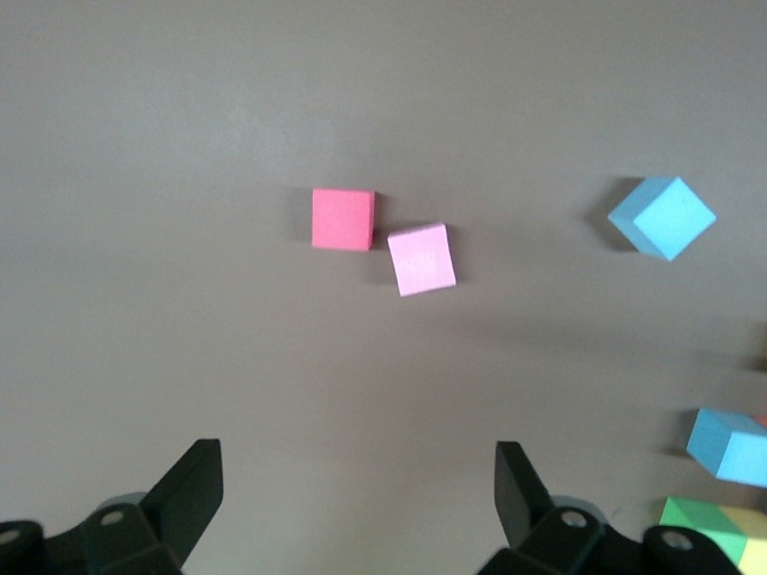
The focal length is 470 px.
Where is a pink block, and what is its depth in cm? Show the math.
Pixel: (420, 250)
Opposite edges: (415, 229), (429, 290)
Apparent size = √((429 - 415)² + (290 - 229)²) = 63 px
Actual size ≈ 6.5 cm
Distance from the camera = focal length × actual size / apparent size = 470 × 6.5 / 63 = 48.5 cm
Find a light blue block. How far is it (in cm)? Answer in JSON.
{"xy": [728, 442], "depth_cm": 52.0}
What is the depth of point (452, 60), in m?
0.493
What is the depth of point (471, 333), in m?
0.561
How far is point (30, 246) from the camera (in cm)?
55.5
